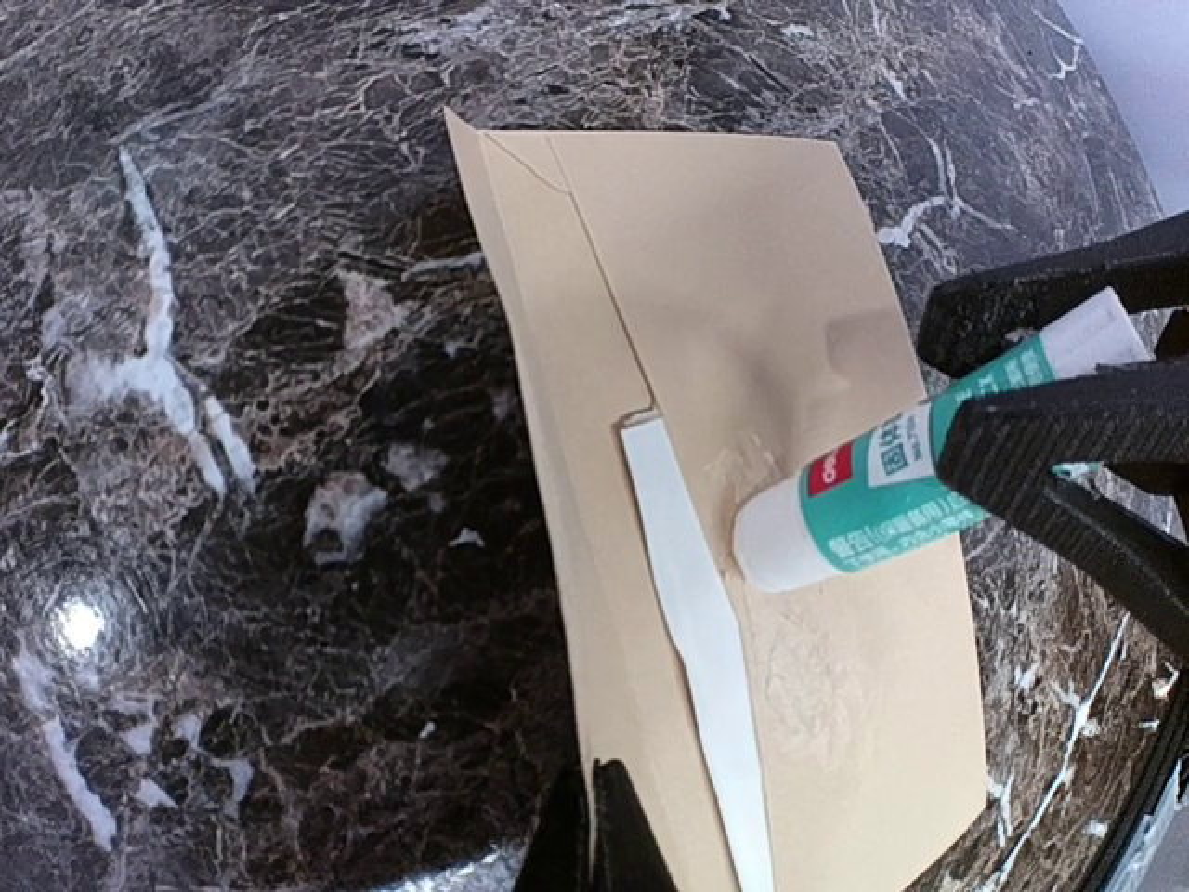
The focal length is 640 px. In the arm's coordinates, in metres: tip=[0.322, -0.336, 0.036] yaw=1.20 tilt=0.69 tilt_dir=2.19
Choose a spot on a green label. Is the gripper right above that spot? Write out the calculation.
Green label: at (877, 502)
Spot straight below the gripper: (547, 749)
Offset right in the picture ≈ 0.043 m
Offset up in the picture ≈ 0.044 m
Picture right, in the arm's axes = (cos(yaw), sin(yaw)) = (cos(1.20), sin(1.20)) = (0.362, 0.932)
Picture up, in the arm's axes = (-sin(yaw), cos(yaw)) = (-0.932, 0.362)
Move = offset right * picture right + offset up * picture up = 0.043 * (0.362, 0.932) + 0.044 * (-0.932, 0.362) = (-0.025, 0.056) m
Target = tip + move = (0.322, -0.336) + (-0.025, 0.056) = (0.297, -0.280) m
Distance to move = sqrt((-0.025)^2 + 0.056^2) = 0.061 m
Lined up (within 0.02 m)? 0.061 >= 0.02, so no
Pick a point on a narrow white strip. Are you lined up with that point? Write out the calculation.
Narrow white strip: at (695, 604)
Spot straight below the gripper: (547, 749)
Offset right in the picture ≈ 0.029 m
Offset up in the picture ≈ 0.026 m
Picture right, in the arm's axes = (cos(yaw), sin(yaw)) = (cos(1.20), sin(1.20)) = (0.362, 0.932)
Picture up, in the arm's axes = (-sin(yaw), cos(yaw)) = (-0.932, 0.362)
Move = offset right * picture right + offset up * picture up = 0.029 * (0.362, 0.932) + 0.026 * (-0.932, 0.362) = (-0.014, 0.036) m
Target = tip + move = (0.322, -0.336) + (-0.014, 0.036) = (0.308, -0.300) m
Distance to move = sqrt((-0.014)^2 + 0.036^2) = 0.039 m
Lined up (within 0.02 m)? 0.039 >= 0.02, so no
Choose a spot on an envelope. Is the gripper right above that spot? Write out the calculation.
Envelope: at (692, 279)
Spot straight below the gripper: (547, 749)
Offset right in the picture ≈ 0.033 m
Offset up in the picture ≈ 0.094 m
Picture right, in the arm's axes = (cos(yaw), sin(yaw)) = (cos(1.20), sin(1.20)) = (0.362, 0.932)
Picture up, in the arm's axes = (-sin(yaw), cos(yaw)) = (-0.932, 0.362)
Move = offset right * picture right + offset up * picture up = 0.033 * (0.362, 0.932) + 0.094 * (-0.932, 0.362) = (-0.076, 0.065) m
Target = tip + move = (0.322, -0.336) + (-0.076, 0.065) = (0.246, -0.271) m
Distance to move = sqrt((-0.076)^2 + 0.065^2) = 0.100 m
Lined up (within 0.02 m)? 0.100 >= 0.02, so no
